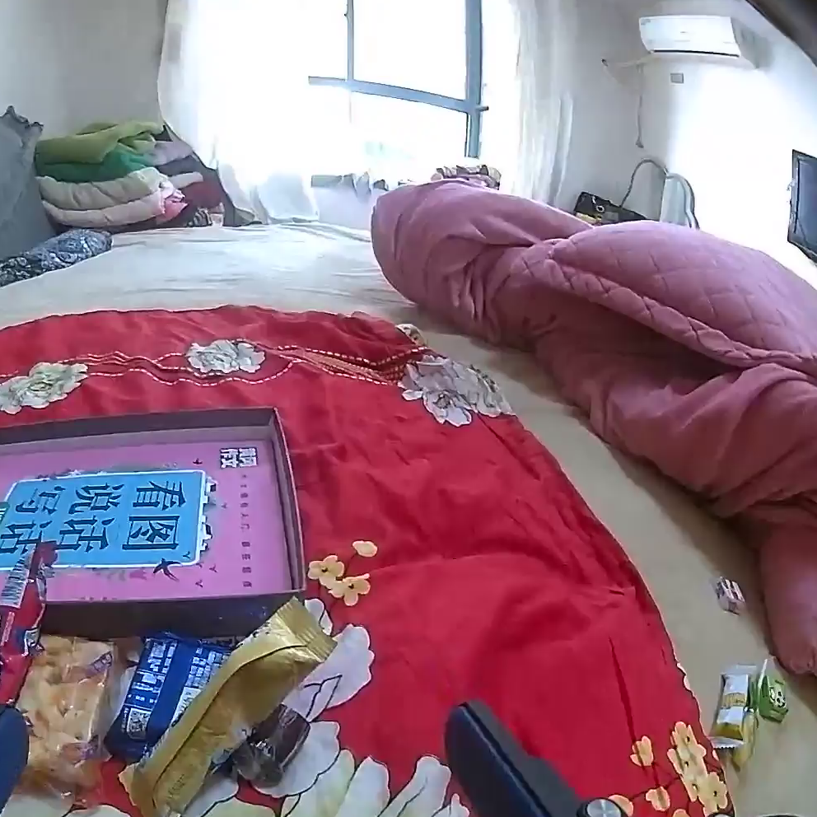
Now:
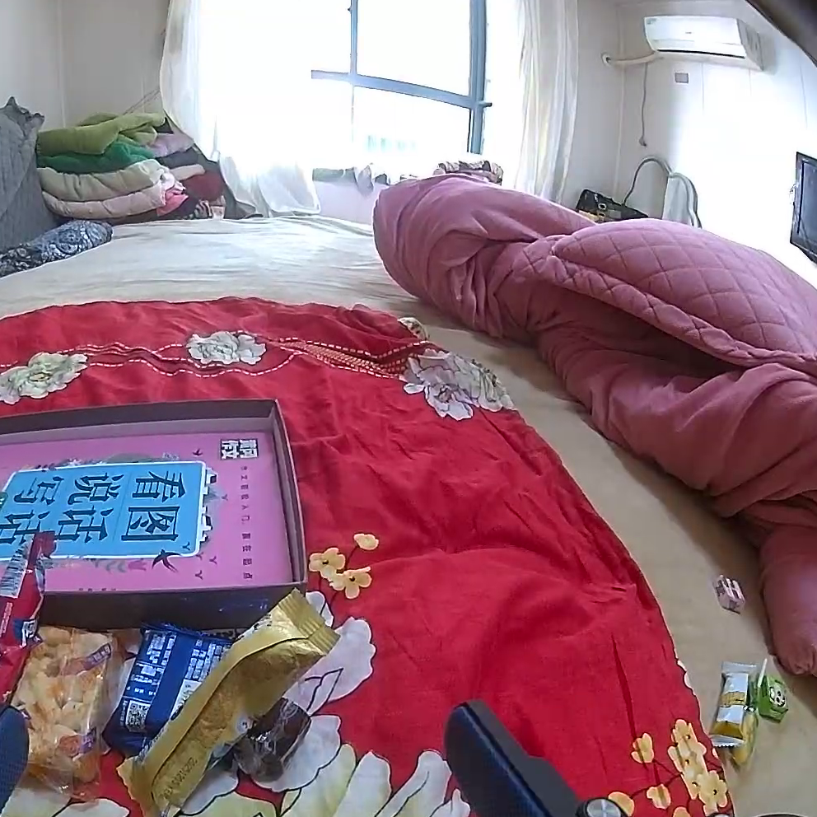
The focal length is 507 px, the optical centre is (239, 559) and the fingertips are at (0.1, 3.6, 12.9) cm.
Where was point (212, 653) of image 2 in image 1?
[211, 660]
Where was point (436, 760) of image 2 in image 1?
[434, 765]
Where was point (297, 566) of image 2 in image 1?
[296, 573]
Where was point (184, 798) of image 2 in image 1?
[184, 804]
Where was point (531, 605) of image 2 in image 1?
[529, 610]
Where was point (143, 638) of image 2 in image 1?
[144, 647]
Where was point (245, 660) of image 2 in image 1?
[244, 667]
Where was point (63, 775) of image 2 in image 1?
[66, 782]
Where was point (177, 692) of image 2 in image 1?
[177, 699]
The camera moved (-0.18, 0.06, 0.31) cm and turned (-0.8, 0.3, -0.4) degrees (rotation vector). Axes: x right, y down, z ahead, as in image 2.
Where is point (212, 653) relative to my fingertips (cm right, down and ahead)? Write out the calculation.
In image 1: (211, 660)
Lens distortion: small
Corrected for the turn = (211, 660) rotated by (0.8, -0.3, 0.4) degrees = (208, 652)
Parallax in x = 208 - 212 = -4 px, too small to triangulate
Depth by eye ≈ 24.8 cm
Right of the camera = (x - centre x) · depth / focal length = (212 - 239) · 24.8 / 507 = -1.3 cm
Down from the camera = (y - centre y) · depth / focal length = (653 - 559) · 24.8 / 507 = 4.6 cm
Offset = (right, down, depth) - fingertips = (-1.3, 4.6, 24.8) - (0.1, 3.6, 12.9) = (-1.4, 1.0, 11.9) cm
Would closing now pinch that exact spot? no
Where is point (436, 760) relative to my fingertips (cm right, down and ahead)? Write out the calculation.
In image 1: (434, 765)
Lens distortion: too large to triangulate
Depth by eye ≈ 20.0 cm
Right of the camera ≈ 8.7 cm
Down from the camera ≈ 8.9 cm
Offset = (right, down, depth) - fingertips = (8.7, 8.9, 20.0) - (0.1, 3.6, 12.9) = (8.6, 5.3, 7.1) cm
Would closing now pinch that exact spot? no
